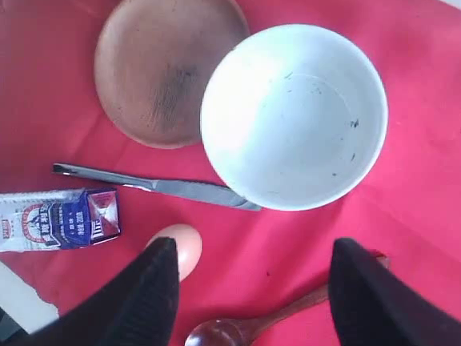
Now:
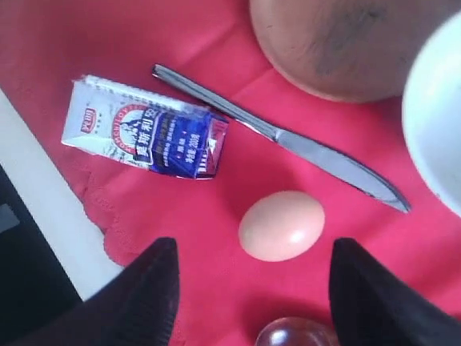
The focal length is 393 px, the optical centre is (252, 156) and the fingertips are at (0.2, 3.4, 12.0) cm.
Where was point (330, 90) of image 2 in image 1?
[176, 140]
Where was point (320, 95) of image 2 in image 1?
[169, 147]
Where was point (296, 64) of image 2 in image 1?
[147, 130]
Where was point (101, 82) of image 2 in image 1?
[5, 196]
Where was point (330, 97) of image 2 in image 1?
[176, 145]
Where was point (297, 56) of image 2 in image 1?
[146, 123]
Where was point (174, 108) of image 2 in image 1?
[59, 197]
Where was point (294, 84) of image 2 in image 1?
[149, 145]
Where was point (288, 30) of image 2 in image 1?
[133, 106]
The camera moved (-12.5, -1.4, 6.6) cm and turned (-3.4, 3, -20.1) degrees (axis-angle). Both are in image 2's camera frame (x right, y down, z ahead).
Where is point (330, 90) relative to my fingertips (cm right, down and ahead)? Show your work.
In image 1: (176, 140)
Lens distortion: small
Without the rotation = (176, 140) rotated by (3.4, -3, 20.1) degrees = (169, 87)
Shift in x = 169 - 330 = -161 px
Pixels from centre = 169 - 252 = -83 px
Depth = (focal length * move right - pixels from centre * move ahead) / shift = (393 * (-12.5) - (-83) * 6.6) / (-161) = (-4912.5 - (-547.8)) / (-161) = -4364.7 / (-161) = 27.1 cm
Right of the camera = (x - centre x) * depth / focal length = (330 - 252) * 27.1 / 393 = 5.4 cm
Down from the camera = (y - centre y) * depth / focal length = (90 - 156) * 27.1 / 393 = -4.6 cm
Offset = (right, down, depth) - fingertips = (5.4, -4.6, 27.1) - (0.2, 3.4, 12.0) = (5.2, -8.0, 15.1) cm
Would closing now pinch that exact spot? no
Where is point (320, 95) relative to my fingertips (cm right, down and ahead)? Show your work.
In image 1: (169, 147)
Lens distortion: small
Without the rotation = (169, 147) rotated by (3.4, -3, 20.1) degrees = (160, 92)
Shift in x = 160 - 320 = -160 px
Pixels from centre = 160 - 252 = -92 px
Depth = (focal length * move right - pixels from centre * move ahead) / shift = (393 * (-12.5) - (-92) * 6.6) / (-160) = (-4912.5 - (-607.2)) / (-160) = -4305.3 / (-160) = 26.9 cm
Right of the camera = (x - centre x) * depth / focal length = (320 - 252) * 26.9 / 393 = 4.7 cm
Down from the camera = (y - centre y) * depth / focal length = (95 - 156) * 26.9 / 393 = -4.2 cm
Offset = (right, down, depth) - fingertips = (4.7, -4.2, 26.9) - (0.2, 3.4, 12.0) = (4.5, -7.6, 14.9) cm
Would closing now pinch that exact spot? no
